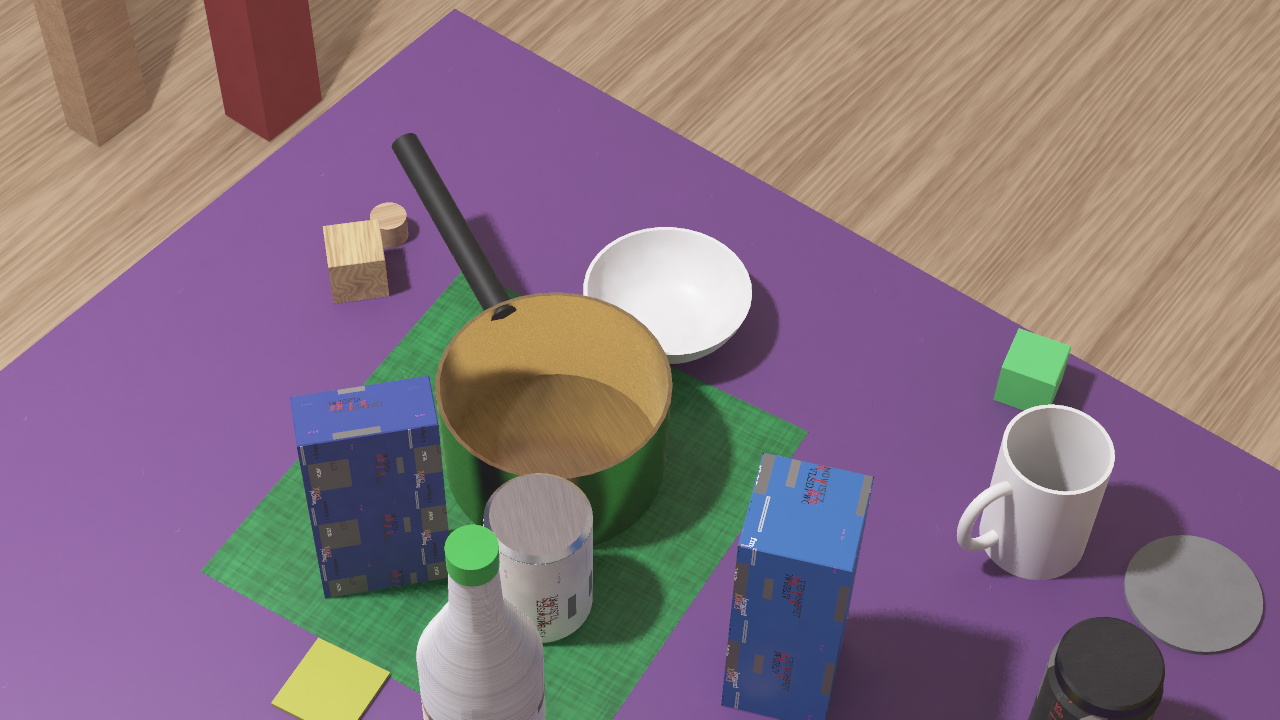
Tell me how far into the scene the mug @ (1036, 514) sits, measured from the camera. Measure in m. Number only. 1.43
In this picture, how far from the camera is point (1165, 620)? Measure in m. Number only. 1.46
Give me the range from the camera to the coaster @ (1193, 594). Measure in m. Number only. 1.48
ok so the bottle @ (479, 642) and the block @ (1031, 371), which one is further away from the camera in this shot block
